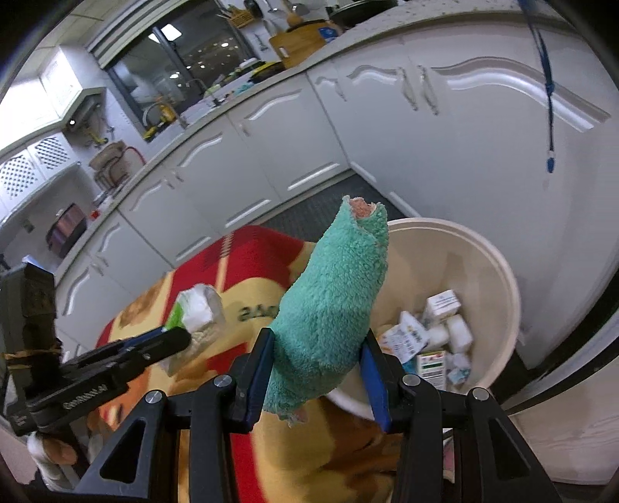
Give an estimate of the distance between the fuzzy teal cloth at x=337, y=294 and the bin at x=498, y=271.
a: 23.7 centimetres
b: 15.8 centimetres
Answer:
a
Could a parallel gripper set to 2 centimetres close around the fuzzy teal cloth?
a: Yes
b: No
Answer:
b
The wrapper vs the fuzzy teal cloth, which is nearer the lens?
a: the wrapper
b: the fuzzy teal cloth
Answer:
b
